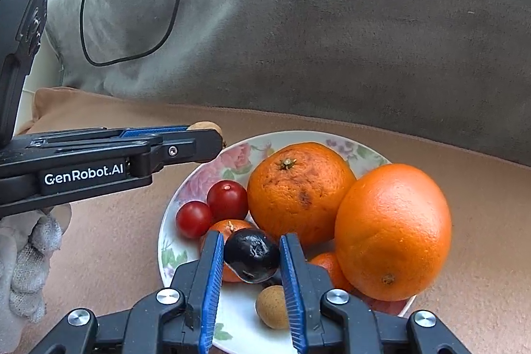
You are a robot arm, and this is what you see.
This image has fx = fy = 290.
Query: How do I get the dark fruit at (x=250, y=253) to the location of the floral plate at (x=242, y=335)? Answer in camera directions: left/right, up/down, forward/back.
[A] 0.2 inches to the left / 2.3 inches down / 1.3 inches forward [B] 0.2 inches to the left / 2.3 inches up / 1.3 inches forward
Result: A
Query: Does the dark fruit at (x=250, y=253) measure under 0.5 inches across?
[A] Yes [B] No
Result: B
